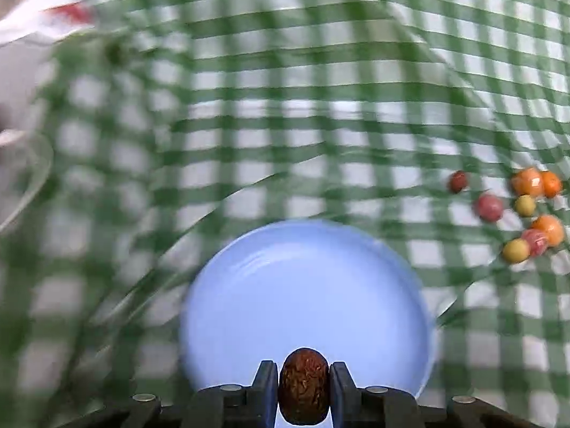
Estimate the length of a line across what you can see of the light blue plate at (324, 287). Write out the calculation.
Actual span: about 19.8 cm
Edge pixels: (185, 301), (426, 309)
Span in pixels = sqrt((426 - 185)^2 + (309 - 301)^2) = 241 px
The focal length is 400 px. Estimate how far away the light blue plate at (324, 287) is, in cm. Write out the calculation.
Depth = focal length * actual span / span in pixels = 400 * 19.8 / 241 = 32.9 cm
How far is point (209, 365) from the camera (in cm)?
28.9
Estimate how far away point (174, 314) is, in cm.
31.8
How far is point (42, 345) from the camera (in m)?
0.201
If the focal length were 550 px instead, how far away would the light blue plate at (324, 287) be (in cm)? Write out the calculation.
Depth = focal length * actual span / span in pixels = 550 * 19.8 / 241 = 45.2 cm
